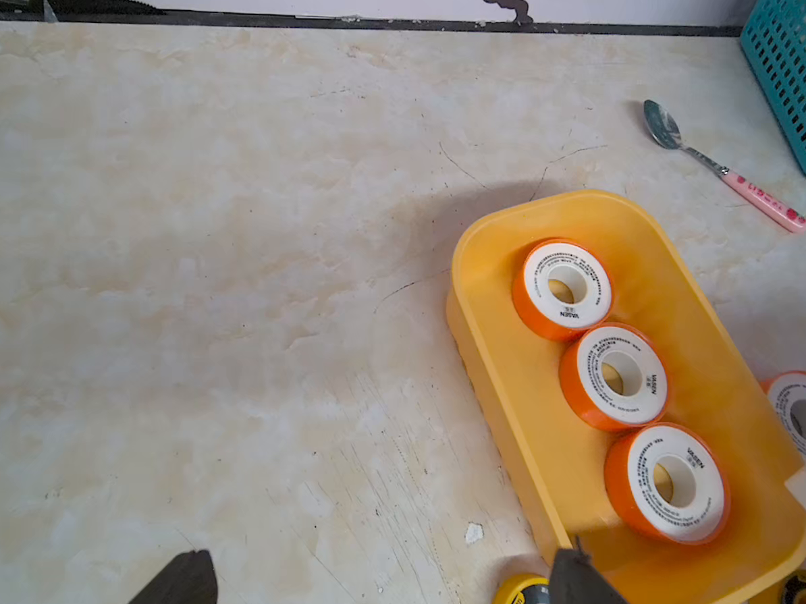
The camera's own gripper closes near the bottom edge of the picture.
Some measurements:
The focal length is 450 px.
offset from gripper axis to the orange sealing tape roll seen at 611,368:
right by 18.1 centimetres, down by 9.3 centimetres
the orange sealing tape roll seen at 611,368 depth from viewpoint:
34.0 centimetres
